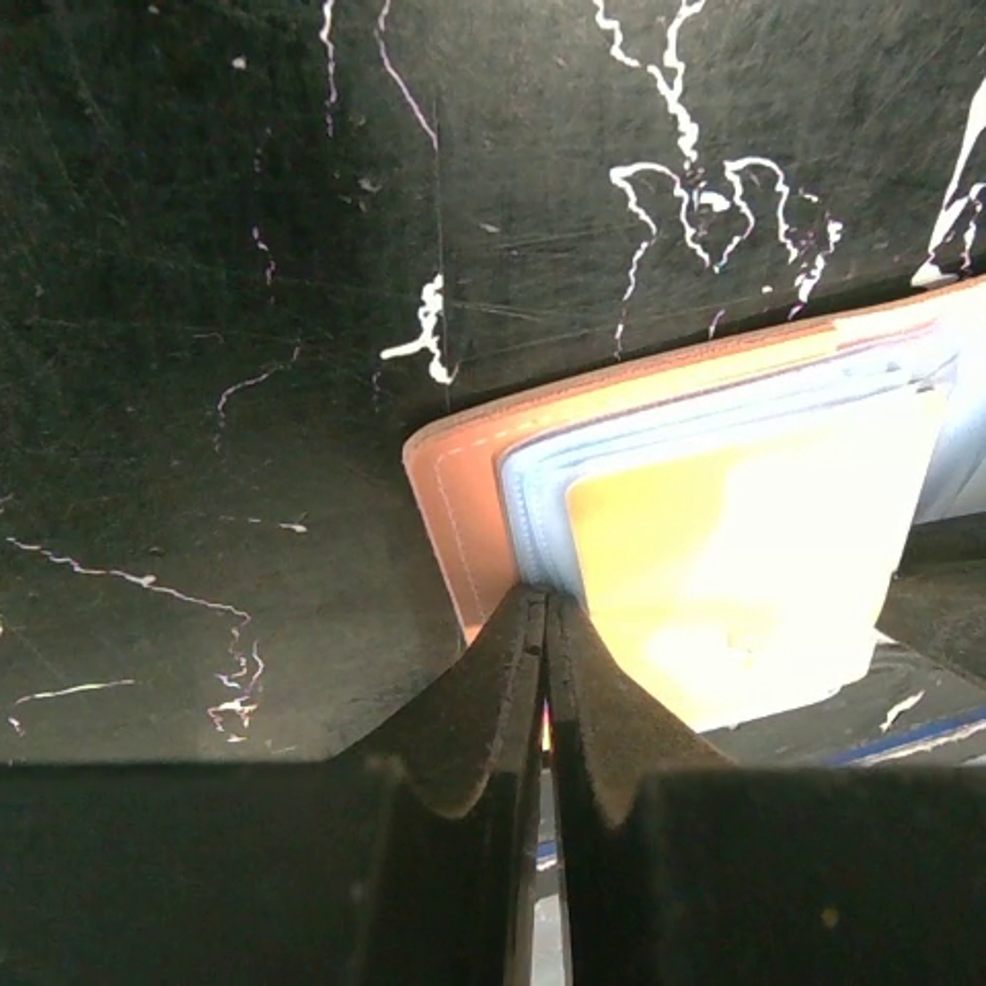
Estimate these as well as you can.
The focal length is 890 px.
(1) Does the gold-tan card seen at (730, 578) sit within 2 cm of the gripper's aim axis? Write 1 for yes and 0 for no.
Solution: 0
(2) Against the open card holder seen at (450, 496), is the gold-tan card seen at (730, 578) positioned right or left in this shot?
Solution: right
